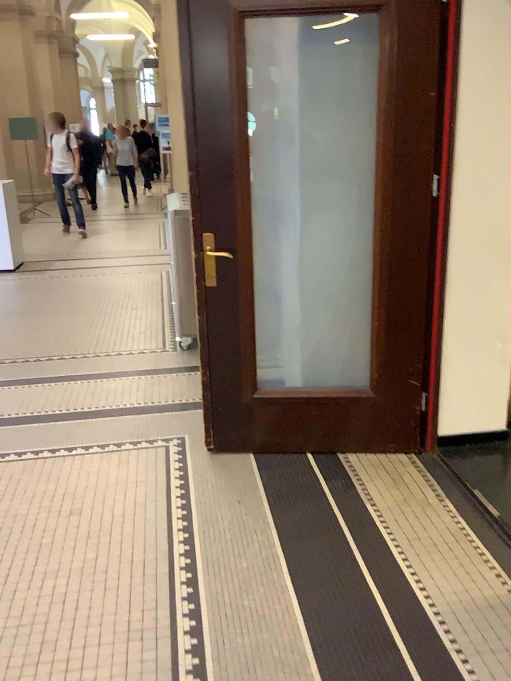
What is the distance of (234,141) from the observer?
270 cm

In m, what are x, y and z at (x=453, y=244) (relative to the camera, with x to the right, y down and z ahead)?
(0.86, -0.41, 2.80)

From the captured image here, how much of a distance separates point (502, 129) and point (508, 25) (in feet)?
1.30

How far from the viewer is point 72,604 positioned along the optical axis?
7.22 ft

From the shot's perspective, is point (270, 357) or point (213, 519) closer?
point (213, 519)

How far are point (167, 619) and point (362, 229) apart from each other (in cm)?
185

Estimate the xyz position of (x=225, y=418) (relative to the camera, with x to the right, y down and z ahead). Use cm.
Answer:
(-14, 37, 309)

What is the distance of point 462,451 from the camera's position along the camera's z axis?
3.08m

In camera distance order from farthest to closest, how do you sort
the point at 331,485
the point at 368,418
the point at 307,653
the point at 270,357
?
the point at 270,357, the point at 368,418, the point at 331,485, the point at 307,653

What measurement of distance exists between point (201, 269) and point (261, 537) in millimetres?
1163

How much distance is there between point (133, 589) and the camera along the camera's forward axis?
2.26m

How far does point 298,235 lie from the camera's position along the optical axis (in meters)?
3.06

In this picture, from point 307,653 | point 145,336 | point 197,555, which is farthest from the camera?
point 145,336

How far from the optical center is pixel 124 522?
8.67 ft

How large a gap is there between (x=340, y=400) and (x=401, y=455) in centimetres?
39

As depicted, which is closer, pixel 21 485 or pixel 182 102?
pixel 182 102

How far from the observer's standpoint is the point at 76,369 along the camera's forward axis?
14.2ft

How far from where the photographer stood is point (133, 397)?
3.89m

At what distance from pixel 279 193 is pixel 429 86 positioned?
1073 mm

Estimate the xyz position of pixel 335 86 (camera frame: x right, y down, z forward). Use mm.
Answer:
(345, -1104, 2798)

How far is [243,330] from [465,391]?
108 centimetres

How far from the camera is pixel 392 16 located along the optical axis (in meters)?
2.52
